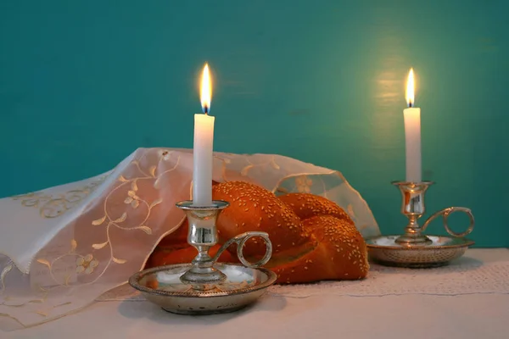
Prompt: How far off is the candlestick handle loop located at (241,245) from whoever took this picture?
Response: 0.812 metres.

Prompt: Distance of the ornate silver tray located at (207,299) from the lens?
Response: 0.757 metres.

Prompt: Quick one: the surface at (177,8) nearer the lens than the silver candlestick holder located at (205,270)?
Response: No.

Prompt: Depth to the surface at (343,147), please.
Response: 1.207 metres.

Prompt: What distance separates the braided challah bread from the camera?
Response: 0.901 metres.

Prompt: Camera-to-surface at (249,70) range?
Response: 1.202 metres.

Prompt: How far would I have to move to get from the braided challah bread located at (288,230) to the candlestick handle loop located at (241,245) in a straight line?
Response: 0.103 metres.

Prompt: Please estimate how far the ornate silver tray located at (207,299) lies from the silver candlestick holder located at (205,270).
Response: 0.059 metres.

